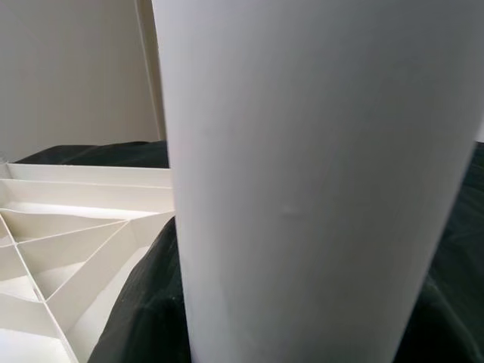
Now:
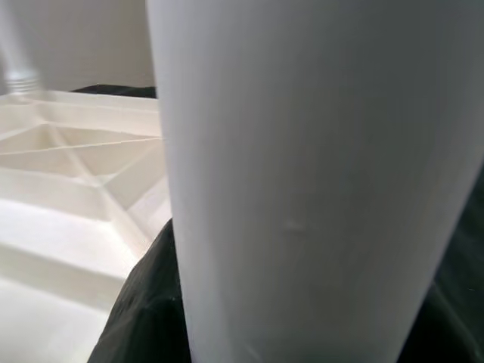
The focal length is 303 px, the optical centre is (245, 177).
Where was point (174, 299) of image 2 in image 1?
on the gripper
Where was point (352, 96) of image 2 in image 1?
out of view
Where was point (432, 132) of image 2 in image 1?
out of view
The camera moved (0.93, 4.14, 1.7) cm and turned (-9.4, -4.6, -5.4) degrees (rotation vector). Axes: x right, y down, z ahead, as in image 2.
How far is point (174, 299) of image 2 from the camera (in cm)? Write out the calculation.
In image 1: it moves with the camera, so can't triangulate
Depth by eye ≈ 6.0 cm
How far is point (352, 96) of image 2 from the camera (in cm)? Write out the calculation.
In image 1: out of view, so can't triangulate
Depth by eye ≈ 4.1 cm
